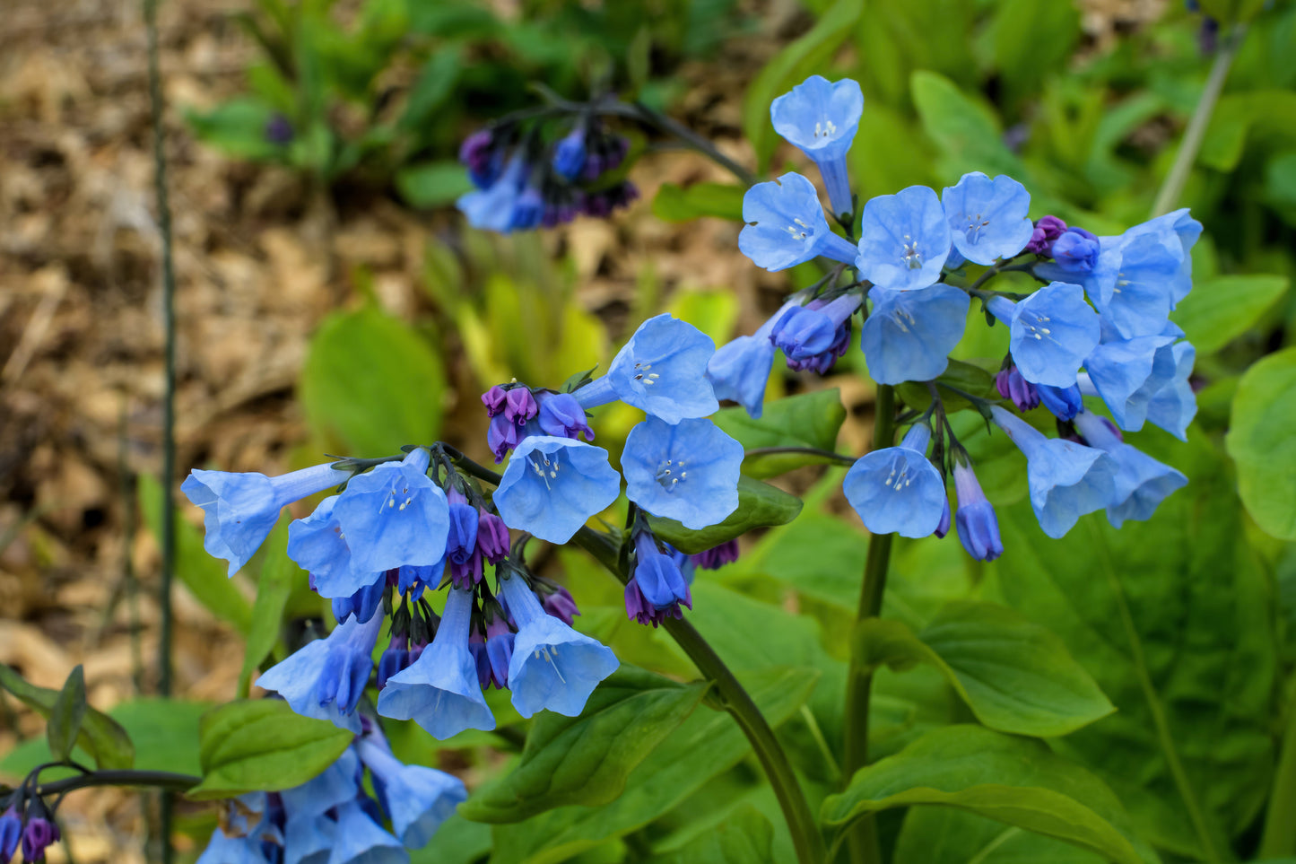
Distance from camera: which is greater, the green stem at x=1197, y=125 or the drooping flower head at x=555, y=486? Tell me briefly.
Probably the green stem.
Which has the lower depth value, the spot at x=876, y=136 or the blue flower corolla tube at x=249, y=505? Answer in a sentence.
That's the blue flower corolla tube at x=249, y=505.
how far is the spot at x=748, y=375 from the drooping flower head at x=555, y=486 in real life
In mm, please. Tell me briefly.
~47 mm
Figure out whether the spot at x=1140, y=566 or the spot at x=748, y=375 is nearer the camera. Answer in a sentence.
That would be the spot at x=748, y=375.
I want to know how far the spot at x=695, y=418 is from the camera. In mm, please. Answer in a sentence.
I'd say 206 mm.
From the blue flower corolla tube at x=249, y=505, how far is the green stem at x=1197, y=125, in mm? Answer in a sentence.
My estimate is 271 mm.
